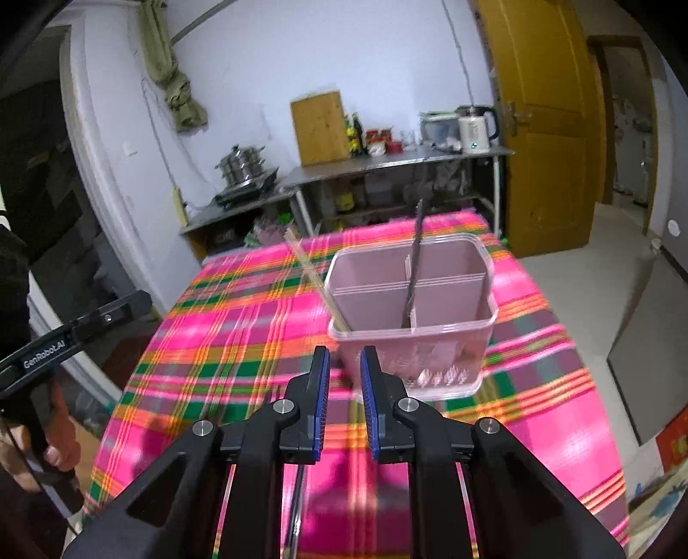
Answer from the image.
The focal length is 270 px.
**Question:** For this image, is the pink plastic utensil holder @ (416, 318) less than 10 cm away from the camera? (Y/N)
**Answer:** N

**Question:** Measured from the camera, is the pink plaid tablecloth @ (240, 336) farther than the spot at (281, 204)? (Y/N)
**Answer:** N

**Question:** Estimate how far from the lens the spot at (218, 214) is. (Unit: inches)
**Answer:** It's 50.7 in away.

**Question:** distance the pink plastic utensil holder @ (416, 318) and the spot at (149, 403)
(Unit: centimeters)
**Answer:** Best guess: 44.9 cm.

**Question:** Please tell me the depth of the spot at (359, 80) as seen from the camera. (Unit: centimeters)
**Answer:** 121.0 cm.

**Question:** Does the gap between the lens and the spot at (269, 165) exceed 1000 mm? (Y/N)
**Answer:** Y

